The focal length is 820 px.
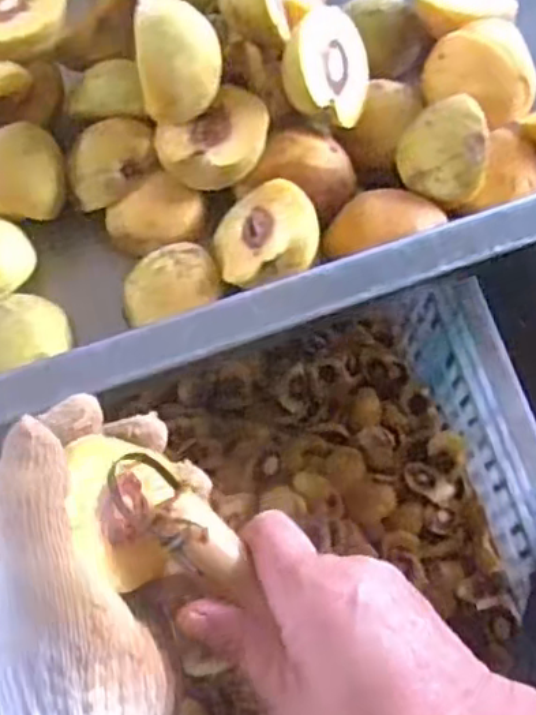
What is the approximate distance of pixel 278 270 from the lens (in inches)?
16.61

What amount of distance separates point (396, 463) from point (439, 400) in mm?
68

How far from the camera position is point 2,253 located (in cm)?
42.6

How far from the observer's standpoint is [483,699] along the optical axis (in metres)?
0.272

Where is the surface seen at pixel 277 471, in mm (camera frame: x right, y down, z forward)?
(7, 89, 638)

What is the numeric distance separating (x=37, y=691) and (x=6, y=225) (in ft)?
0.861

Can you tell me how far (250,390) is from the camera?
28.05 inches

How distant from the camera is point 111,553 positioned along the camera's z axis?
0.943 ft

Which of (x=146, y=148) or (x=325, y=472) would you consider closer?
(x=146, y=148)

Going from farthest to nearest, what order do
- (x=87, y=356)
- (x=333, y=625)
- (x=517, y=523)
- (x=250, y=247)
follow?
(x=517, y=523) > (x=250, y=247) > (x=87, y=356) > (x=333, y=625)

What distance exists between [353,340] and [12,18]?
1.427ft

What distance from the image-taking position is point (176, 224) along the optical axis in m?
0.450

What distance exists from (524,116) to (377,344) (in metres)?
0.337

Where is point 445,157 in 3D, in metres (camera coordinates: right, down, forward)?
(0.092, -0.103, 0.429)

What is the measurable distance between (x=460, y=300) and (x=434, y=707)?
0.389 m

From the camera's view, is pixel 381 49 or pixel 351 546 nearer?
pixel 381 49

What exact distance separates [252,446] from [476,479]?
179mm

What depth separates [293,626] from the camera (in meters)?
0.272

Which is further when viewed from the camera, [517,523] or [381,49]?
[517,523]

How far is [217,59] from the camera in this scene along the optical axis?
16.94 inches

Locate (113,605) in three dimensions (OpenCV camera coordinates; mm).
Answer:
(-52, 83, 271)

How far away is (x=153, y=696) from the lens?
0.891 ft

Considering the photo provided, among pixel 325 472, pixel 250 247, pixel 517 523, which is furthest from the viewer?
pixel 325 472
